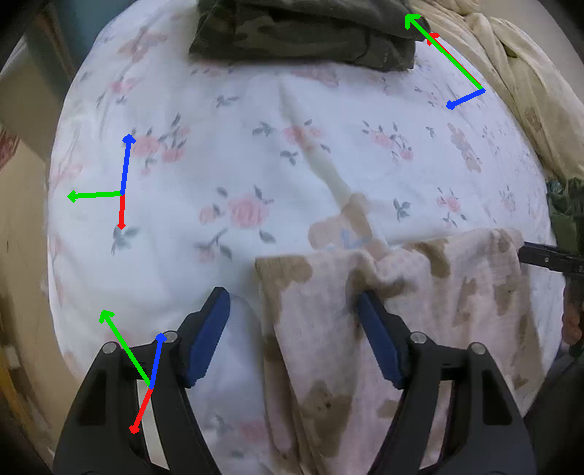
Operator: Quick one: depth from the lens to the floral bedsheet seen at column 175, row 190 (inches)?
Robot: 4.9 inches
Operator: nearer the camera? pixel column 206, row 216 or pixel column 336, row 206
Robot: Pixel column 206, row 216
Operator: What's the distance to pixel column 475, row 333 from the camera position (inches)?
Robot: 5.1 inches
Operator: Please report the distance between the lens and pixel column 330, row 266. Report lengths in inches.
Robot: 4.4 inches
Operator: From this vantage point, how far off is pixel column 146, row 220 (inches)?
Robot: 4.5 inches
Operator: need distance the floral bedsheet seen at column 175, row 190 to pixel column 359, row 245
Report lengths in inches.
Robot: 4.8 inches
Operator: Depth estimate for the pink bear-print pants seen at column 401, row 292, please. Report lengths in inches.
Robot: 4.7 inches
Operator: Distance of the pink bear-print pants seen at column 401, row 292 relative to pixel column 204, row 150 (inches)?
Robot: 6.1 inches
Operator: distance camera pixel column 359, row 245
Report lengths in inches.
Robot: 5.5 inches
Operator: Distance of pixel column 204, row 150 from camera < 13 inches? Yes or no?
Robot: Yes
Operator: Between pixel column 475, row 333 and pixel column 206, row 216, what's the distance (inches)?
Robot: 8.8 inches
